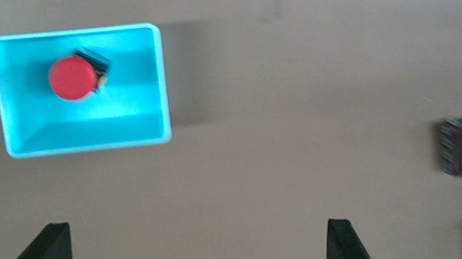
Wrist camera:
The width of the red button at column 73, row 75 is 0.038m.
